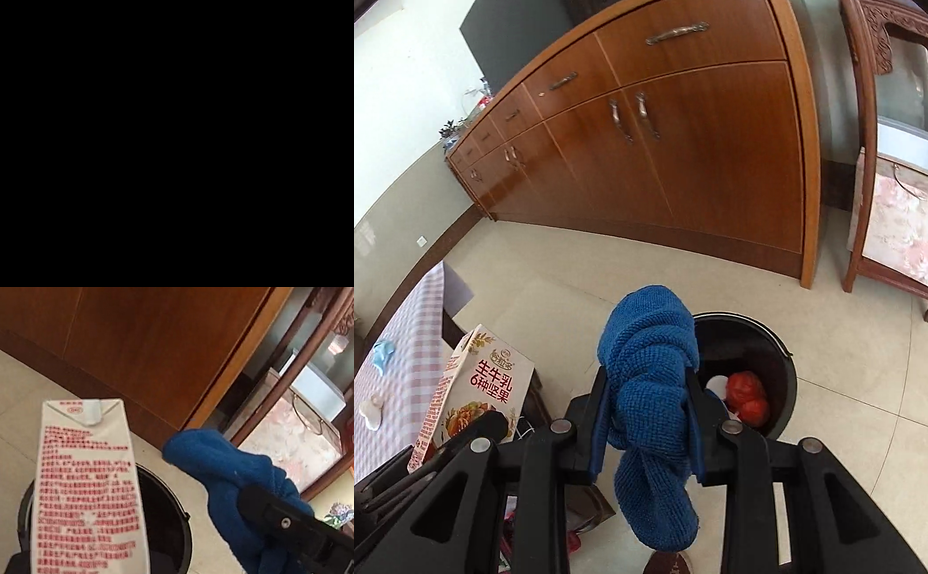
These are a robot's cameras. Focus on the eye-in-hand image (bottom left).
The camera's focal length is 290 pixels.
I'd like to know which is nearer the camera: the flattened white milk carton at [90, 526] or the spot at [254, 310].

the flattened white milk carton at [90, 526]

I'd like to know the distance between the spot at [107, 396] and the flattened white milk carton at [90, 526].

roughly 29.8 inches

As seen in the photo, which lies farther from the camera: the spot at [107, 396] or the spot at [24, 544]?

the spot at [107, 396]

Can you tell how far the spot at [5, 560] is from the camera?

roughly 17.5 inches

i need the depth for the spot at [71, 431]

roughly 3.8 inches

